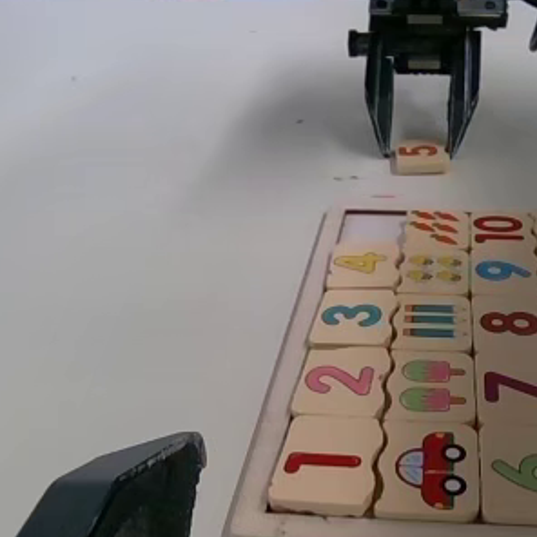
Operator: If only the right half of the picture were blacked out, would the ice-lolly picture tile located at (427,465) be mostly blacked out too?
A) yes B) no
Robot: A
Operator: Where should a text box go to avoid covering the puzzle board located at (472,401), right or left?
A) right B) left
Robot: B
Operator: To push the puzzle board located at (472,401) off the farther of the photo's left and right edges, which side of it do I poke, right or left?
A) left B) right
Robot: B
